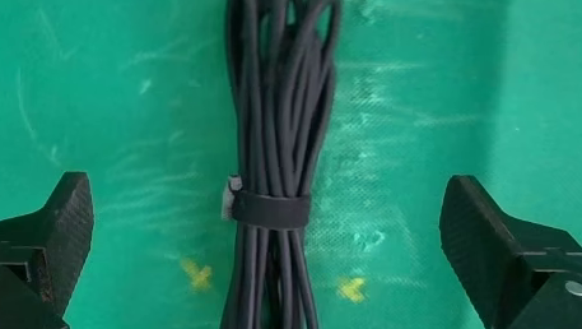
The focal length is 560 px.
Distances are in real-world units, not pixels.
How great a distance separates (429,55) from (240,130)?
75 millimetres

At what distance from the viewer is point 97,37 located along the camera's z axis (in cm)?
20.8

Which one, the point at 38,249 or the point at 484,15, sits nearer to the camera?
the point at 38,249

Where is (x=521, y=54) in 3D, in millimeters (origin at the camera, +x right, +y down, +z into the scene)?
(82, -40, 207)

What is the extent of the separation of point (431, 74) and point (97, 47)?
127mm

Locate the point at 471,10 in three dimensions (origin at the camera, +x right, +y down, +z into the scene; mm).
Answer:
(64, -55, 204)

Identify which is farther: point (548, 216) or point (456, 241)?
point (548, 216)

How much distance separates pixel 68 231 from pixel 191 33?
101 mm

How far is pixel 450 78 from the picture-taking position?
21.0 centimetres

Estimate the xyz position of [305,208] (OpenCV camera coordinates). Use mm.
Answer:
(5, 16, 208)

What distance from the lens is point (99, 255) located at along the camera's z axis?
230 millimetres

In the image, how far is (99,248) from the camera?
0.229 m

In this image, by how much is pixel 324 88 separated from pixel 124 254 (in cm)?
10.8

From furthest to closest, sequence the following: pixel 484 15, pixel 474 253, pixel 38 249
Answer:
1. pixel 484 15
2. pixel 474 253
3. pixel 38 249

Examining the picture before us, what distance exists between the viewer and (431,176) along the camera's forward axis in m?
0.219

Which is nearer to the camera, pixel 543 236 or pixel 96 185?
pixel 543 236

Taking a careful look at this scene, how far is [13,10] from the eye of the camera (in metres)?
0.205

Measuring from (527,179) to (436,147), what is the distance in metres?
0.037

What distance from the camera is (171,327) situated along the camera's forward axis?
0.238 meters

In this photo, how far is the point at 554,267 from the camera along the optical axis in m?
0.119

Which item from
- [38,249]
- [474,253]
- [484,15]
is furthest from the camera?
[484,15]

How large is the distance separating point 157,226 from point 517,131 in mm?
145

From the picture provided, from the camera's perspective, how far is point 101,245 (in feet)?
0.750
